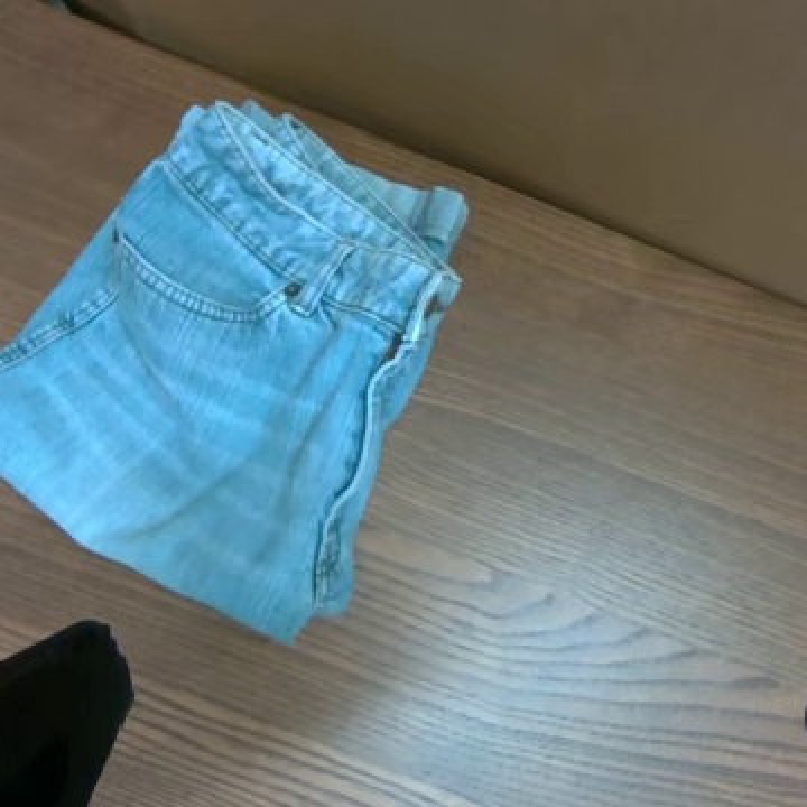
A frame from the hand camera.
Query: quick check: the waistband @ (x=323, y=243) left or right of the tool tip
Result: Left, as far as I can tell.
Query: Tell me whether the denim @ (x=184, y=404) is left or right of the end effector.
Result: My answer: left.
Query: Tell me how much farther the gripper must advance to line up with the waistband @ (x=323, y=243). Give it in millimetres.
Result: Approx. 347mm.
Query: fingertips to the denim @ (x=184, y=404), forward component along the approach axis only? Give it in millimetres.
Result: Approximately 288mm.
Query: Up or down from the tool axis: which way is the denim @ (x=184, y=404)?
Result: Shift down.
